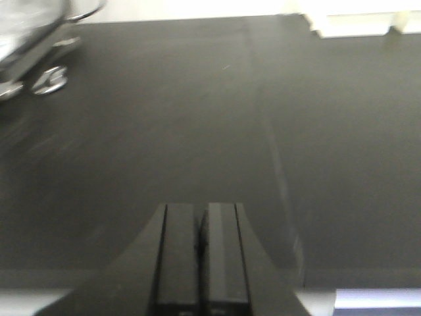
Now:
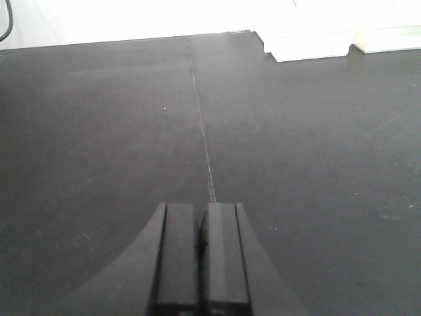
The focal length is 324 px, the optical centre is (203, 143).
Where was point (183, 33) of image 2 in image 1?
[240, 12]
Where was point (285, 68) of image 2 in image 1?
[329, 43]
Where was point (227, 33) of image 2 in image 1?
[280, 15]
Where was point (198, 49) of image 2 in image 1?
[254, 27]
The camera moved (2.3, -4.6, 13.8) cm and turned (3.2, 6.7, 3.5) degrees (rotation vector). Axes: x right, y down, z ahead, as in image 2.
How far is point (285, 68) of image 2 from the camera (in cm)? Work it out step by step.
Match in image 1: (329, 43)
Lens distortion: small
Without the rotation = (329, 43) rotated by (-3.2, -6.7, -3.5) degrees = (280, 60)
Shift in y = 60 − 68 = -8 px, too small to triangulate
Estimated depth ≈ 57.2 cm
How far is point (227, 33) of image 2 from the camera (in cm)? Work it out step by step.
Match in image 1: (280, 15)
Lens distortion: small
Without the rotation = (280, 15) rotated by (-3.2, -6.7, -3.5) degrees = (233, 35)
Shift in x = 233 − 227 = 6 px, too small to triangulate
Estimated depth ≈ 77.7 cm
